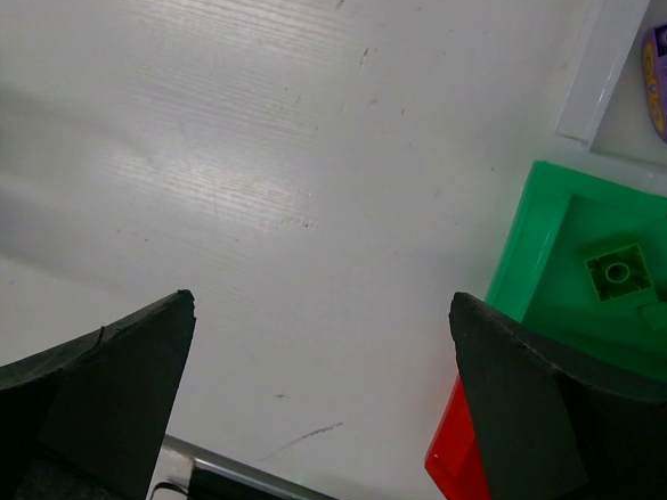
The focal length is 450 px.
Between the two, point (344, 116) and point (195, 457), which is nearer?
point (344, 116)

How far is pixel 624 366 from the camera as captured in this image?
30.4cm

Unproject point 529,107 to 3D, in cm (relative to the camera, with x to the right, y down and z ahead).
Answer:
(12.1, -8.8, 27.3)

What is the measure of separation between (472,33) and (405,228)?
13.0 centimetres

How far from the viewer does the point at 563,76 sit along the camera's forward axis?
0.866 feet

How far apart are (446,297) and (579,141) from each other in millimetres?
139

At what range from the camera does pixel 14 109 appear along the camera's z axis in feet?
1.17

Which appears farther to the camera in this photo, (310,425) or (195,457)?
(195,457)

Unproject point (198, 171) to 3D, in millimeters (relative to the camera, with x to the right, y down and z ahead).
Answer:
(-101, -59, 337)

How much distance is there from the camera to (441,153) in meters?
0.29

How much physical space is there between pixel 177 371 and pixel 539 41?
26.5cm

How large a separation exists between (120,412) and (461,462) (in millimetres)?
279

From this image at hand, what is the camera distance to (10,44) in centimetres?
33.9

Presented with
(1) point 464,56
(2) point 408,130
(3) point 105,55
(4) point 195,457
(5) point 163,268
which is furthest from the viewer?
(4) point 195,457

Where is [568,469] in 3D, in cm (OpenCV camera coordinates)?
(3.8, 3.6, 7.3)

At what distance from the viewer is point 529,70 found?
267 millimetres

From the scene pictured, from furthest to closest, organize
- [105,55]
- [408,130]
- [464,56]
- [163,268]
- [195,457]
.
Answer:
[195,457] > [163,268] > [105,55] > [408,130] > [464,56]

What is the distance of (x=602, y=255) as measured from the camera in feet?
0.88

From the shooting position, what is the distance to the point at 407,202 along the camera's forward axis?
1.016ft

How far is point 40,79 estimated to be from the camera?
0.34 metres

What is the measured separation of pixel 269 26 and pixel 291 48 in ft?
0.07

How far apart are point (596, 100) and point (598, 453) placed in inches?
8.55

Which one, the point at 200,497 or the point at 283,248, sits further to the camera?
the point at 200,497
